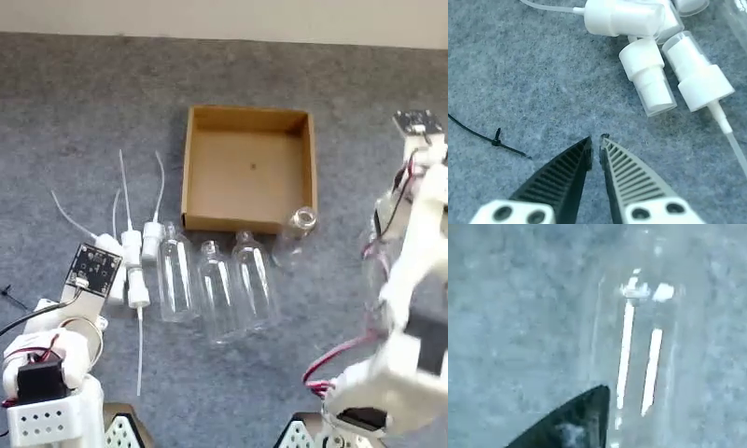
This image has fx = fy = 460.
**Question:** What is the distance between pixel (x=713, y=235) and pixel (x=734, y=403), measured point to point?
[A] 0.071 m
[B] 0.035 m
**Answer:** [A]

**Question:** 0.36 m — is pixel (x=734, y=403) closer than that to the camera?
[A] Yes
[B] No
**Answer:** [A]

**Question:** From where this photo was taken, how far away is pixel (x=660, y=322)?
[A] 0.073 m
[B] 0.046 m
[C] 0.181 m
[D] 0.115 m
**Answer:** [C]

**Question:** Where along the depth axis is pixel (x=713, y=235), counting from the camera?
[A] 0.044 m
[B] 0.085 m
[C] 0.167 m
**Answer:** [C]

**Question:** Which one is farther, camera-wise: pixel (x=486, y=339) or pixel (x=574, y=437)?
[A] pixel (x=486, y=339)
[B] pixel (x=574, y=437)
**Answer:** [A]

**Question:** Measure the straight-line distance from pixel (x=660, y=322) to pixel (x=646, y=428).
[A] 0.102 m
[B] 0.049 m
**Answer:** [B]

